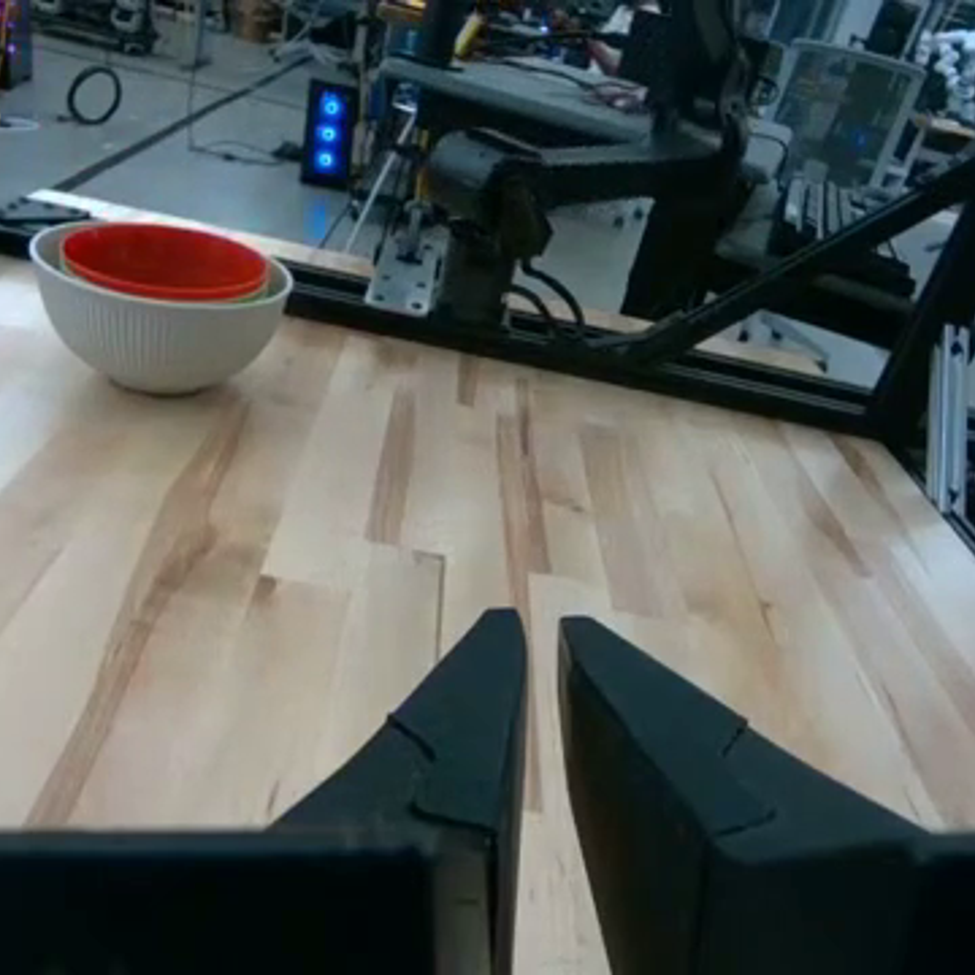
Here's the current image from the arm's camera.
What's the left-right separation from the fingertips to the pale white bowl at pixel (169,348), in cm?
17.4 left
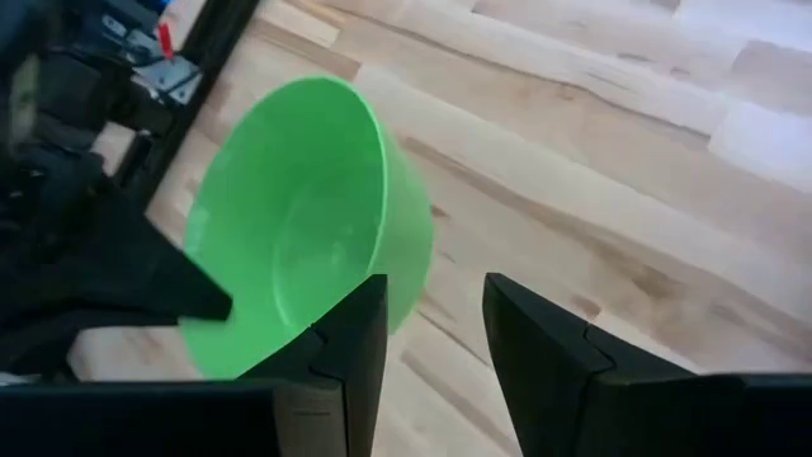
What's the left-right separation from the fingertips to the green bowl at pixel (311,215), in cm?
5.6 left
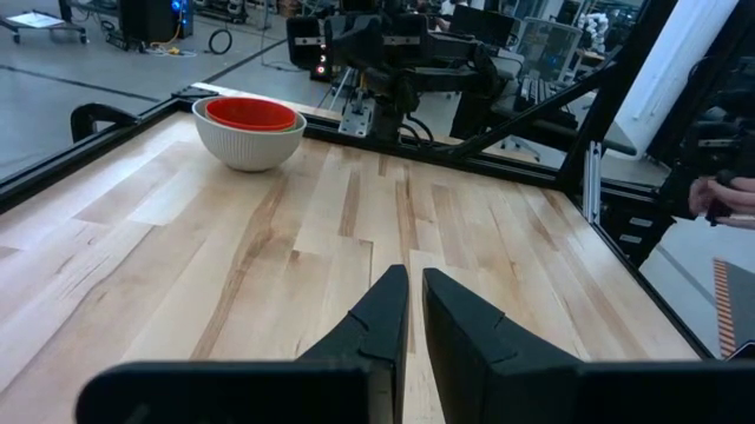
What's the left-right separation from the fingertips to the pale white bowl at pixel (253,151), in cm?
17.4 left
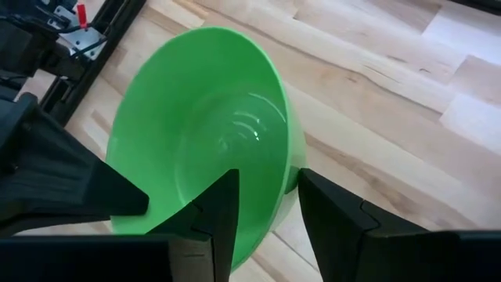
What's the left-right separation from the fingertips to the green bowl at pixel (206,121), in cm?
4.0 left
